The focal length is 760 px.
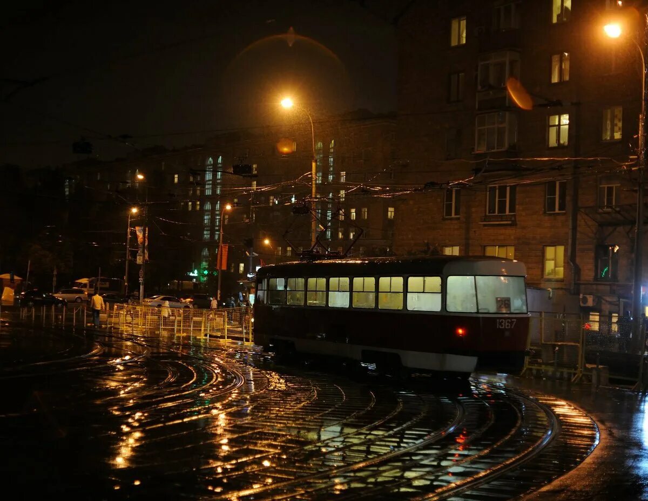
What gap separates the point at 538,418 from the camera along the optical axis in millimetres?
13719

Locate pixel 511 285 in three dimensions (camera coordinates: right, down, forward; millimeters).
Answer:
(4452, 826, 18016)

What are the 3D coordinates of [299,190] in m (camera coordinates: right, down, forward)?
(-2.11, -5.28, 66.56)

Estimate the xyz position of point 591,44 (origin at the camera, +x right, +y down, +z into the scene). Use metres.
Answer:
(13.23, -10.21, 37.62)

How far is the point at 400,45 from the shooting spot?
4612 centimetres

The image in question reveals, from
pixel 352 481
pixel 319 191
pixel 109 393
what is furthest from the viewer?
pixel 319 191

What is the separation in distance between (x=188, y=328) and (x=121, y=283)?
140ft

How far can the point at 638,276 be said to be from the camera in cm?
2438

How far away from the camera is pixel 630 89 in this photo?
3644 cm

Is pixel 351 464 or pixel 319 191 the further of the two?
pixel 319 191

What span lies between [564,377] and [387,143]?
51.7 meters

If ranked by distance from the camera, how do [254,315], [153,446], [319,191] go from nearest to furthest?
[153,446]
[254,315]
[319,191]

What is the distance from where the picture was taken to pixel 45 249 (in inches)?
2977

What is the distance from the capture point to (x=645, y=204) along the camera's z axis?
3444cm

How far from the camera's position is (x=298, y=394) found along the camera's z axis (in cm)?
1608

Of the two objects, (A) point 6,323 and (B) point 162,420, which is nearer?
(B) point 162,420

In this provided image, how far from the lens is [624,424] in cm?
1320

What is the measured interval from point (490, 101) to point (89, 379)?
1167 inches

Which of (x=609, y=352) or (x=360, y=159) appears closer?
(x=609, y=352)

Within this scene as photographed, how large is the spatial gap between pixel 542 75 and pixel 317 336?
23.9 m

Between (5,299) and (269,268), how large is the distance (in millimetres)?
48311

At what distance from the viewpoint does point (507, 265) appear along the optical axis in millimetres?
18094

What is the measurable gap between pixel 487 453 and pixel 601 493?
2183 millimetres
